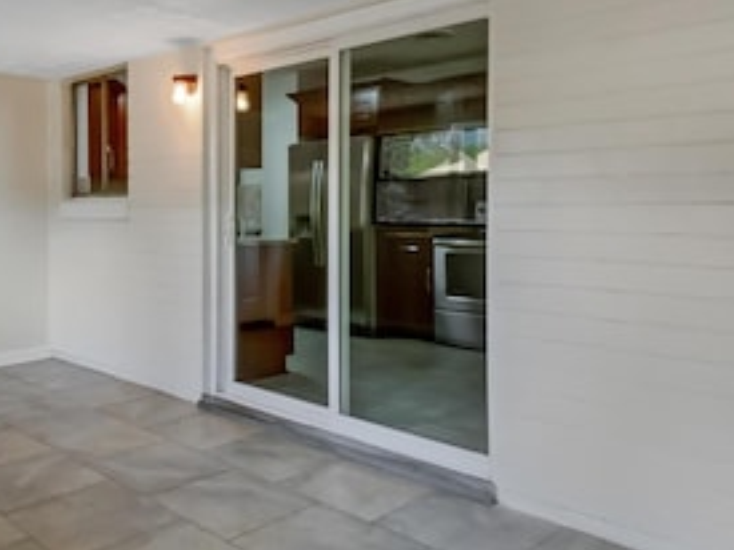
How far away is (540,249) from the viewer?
3.10m

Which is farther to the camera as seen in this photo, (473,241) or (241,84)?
(473,241)

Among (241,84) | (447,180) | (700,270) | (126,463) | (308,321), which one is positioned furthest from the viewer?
(447,180)

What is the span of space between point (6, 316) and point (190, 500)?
310cm

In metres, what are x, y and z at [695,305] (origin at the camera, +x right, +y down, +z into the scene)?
(1.07, 0.10, 2.77)

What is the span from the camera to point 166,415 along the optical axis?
4.17 m

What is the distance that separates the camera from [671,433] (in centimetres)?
283

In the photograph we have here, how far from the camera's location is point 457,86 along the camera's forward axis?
19.5 ft

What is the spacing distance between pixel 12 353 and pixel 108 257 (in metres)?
1.19

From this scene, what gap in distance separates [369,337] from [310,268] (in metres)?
1.66

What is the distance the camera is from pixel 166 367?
463cm

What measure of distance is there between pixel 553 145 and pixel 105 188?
353 cm

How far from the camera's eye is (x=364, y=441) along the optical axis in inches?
148

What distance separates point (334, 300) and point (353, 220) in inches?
17.4

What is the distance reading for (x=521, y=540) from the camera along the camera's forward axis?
2.92 m

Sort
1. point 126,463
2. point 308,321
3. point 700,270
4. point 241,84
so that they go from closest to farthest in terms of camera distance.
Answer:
1. point 700,270
2. point 126,463
3. point 241,84
4. point 308,321

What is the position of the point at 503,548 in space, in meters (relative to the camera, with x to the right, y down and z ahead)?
(0.45, 0.99, 2.84)

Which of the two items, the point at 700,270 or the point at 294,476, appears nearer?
the point at 700,270

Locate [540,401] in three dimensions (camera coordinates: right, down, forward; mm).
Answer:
(644, 502, 3125)

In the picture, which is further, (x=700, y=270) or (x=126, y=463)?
(x=126, y=463)

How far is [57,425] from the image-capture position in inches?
151

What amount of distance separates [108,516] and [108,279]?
2568 millimetres

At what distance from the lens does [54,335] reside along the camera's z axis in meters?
5.48
